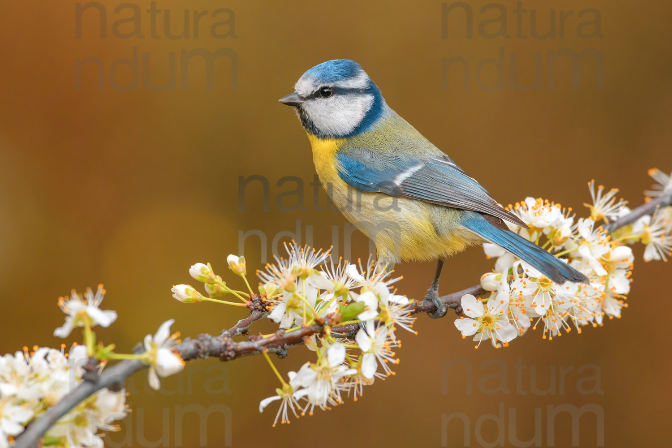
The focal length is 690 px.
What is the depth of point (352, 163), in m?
0.356
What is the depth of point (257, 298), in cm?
26.1
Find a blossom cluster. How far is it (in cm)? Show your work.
Pixel: (326, 308)
Edges: (197, 263), (397, 362)
Size in pixels = √((397 − 197)² + (362 − 263)²) = 223 px
True size ≈ 7.9 cm
Depth = focal length × true size ÷ size in pixels = 690 × 7.9 ÷ 223 = 24.4 cm
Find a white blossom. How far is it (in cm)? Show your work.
Pixel: (162, 355)
Edges: (157, 389), (166, 320)
Size in pixels = √((166 − 157)² + (389 − 320)²) = 70 px
True size ≈ 2.1 cm
Depth = focal length × true size ÷ size in pixels = 690 × 2.1 ÷ 70 = 20.7 cm
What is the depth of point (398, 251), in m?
0.339
